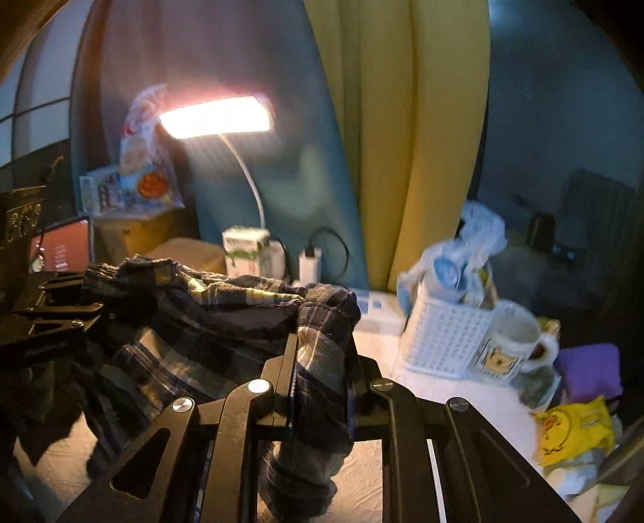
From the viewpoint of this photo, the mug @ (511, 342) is 21 cm away.
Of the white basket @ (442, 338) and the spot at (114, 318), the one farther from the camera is the white basket @ (442, 338).
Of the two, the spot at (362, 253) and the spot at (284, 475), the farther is the spot at (362, 253).
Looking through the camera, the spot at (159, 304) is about 13 cm away.
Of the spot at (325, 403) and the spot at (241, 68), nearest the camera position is the spot at (325, 403).
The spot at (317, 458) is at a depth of 7 cm.
